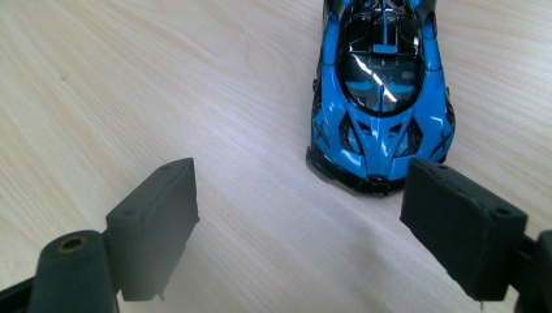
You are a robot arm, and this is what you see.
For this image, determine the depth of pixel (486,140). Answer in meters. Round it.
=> about 0.15 m
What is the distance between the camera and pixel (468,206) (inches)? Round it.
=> about 3 in
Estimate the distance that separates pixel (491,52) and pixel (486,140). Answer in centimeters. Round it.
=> about 7 cm
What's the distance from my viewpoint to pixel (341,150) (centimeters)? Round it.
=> about 13 cm
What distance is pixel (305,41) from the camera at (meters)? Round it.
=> about 0.19 m
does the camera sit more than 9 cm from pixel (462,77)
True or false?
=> true
